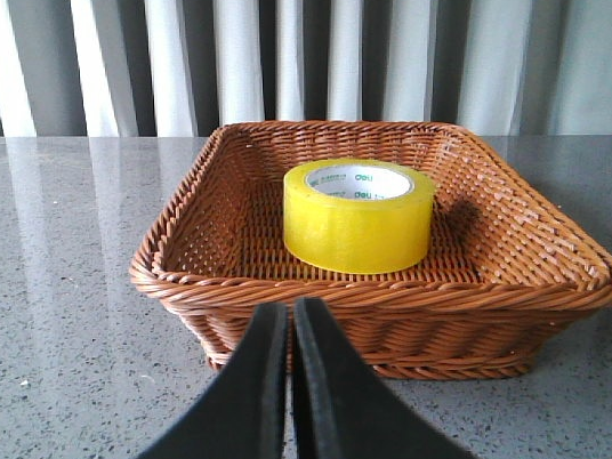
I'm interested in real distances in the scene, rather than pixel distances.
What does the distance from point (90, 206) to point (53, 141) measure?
0.873 ft

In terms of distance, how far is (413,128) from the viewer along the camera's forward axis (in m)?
0.55

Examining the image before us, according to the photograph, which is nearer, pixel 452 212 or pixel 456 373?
pixel 456 373

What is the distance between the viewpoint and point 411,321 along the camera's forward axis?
0.874 ft

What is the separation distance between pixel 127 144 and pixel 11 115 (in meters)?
0.17

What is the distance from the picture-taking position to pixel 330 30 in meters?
0.74

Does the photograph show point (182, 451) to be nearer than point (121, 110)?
Yes

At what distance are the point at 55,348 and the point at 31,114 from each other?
0.52 metres

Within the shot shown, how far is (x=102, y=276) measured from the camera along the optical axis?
40.3 cm

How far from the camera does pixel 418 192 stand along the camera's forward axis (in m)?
0.39

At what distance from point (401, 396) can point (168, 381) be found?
120mm

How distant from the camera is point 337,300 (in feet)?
0.83

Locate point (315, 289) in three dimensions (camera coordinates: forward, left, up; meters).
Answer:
(0.256, -0.004, -0.027)

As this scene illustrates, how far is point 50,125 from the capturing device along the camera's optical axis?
0.77 metres

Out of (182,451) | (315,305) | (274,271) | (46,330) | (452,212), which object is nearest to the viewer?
(182,451)

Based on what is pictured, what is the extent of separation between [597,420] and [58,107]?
2.405 feet

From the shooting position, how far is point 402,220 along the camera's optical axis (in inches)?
14.54

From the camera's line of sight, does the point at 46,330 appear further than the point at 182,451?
Yes

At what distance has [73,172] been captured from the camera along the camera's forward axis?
0.62 meters

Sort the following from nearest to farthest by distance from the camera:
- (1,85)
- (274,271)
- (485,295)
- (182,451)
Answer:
(182,451) < (485,295) < (274,271) < (1,85)

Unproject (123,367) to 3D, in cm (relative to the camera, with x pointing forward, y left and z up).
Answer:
(31.0, 9.9, -7.4)

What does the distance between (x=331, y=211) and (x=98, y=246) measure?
202mm

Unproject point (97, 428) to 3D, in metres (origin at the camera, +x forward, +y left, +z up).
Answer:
(0.269, 0.097, -0.093)
